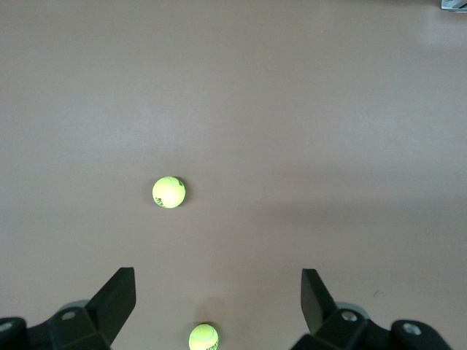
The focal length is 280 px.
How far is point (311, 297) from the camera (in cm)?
12.9
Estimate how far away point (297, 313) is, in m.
0.68
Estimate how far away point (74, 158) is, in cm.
63.5
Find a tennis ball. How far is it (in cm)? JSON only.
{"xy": [169, 189], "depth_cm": 59.3}
